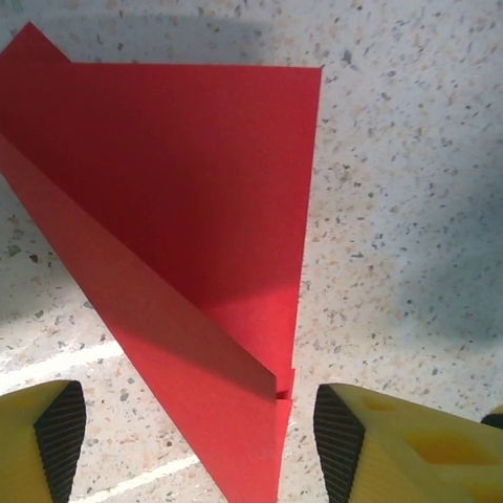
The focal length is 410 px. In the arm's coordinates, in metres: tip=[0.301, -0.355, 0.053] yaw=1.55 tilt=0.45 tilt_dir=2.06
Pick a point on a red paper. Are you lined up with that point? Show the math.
Red paper: at (159, 175)
Going straight down, the gripper lands at: (163, 347)
Offset right in the image ≈ 0.000 m
Offset up in the image ≈ 0.048 m
Image right, in the arm's axes = (cos(yaw), sin(yaw)) = (cos(1.55), sin(1.55)) = (0.021, 1.000)
Image up, in the arm's axes = (-sin(yaw), cos(yaw)) = (-1.000, 0.021)
Move = offset right · image right + offset up · image up = 0.000 · (0.021, 1.000) + 0.048 · (-1.000, 0.021) = (-0.048, 0.001) m
New position = tip + move = (0.301, -0.355) + (-0.048, 0.001) = (0.253, -0.354) m
Length of the move = √((-0.048)² + 0.001²) = 0.048 m
Lined up (within 0.02 m)? 0.048 ≥ 0.02, so no
